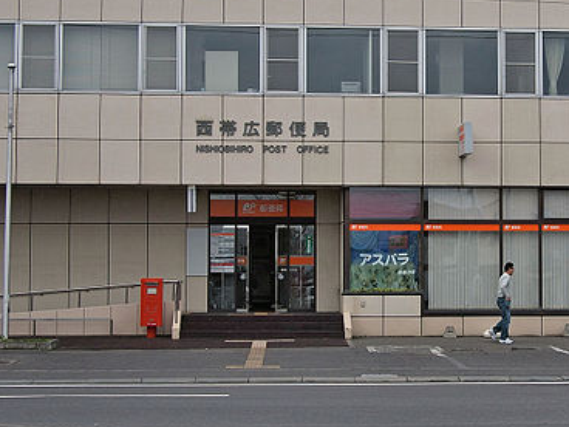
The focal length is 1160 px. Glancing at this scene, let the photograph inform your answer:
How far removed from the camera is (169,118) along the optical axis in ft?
90.7

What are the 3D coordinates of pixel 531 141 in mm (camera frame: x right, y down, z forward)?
(5906, -1726, 27421)

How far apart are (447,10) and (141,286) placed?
9.77m

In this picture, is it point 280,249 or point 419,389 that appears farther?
point 280,249

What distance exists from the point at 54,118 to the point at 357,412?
14770 millimetres

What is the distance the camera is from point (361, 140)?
90.4 ft

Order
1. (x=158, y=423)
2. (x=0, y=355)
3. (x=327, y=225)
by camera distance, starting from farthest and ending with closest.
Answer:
1. (x=327, y=225)
2. (x=0, y=355)
3. (x=158, y=423)

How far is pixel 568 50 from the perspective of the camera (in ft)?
91.0

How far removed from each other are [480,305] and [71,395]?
12.9 m

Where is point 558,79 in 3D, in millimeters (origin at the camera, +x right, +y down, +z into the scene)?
(6654, -3255, 27671)

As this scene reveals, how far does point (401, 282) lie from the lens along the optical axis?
27692 millimetres

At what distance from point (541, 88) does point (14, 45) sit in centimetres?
1251

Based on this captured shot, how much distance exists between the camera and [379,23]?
90.8 feet

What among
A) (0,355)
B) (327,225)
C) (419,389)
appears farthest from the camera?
(327,225)

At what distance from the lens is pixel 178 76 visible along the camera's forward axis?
27764 mm

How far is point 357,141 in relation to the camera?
27.6m

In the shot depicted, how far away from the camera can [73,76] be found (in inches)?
1103

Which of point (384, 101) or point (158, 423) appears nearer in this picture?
point (158, 423)

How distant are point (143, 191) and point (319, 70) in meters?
5.34

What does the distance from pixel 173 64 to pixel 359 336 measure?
25.6 feet

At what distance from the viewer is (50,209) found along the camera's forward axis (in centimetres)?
2920

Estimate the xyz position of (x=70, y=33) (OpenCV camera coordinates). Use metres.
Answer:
(-5.01, -4.25, 28.03)

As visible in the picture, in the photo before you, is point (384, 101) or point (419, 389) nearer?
point (419, 389)
